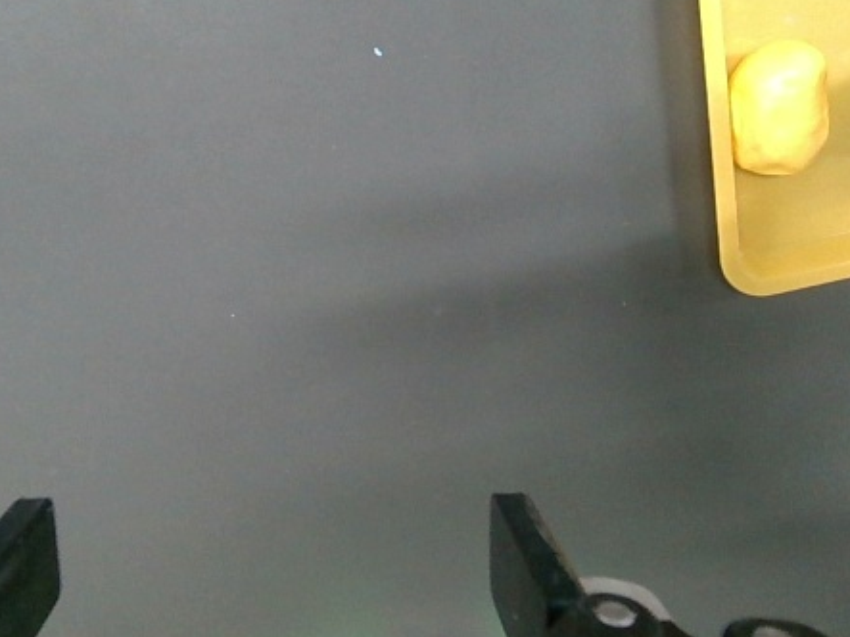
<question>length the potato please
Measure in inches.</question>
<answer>3.6</answer>
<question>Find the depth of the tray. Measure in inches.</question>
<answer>22.2</answer>
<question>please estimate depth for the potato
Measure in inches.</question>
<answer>19.4</answer>
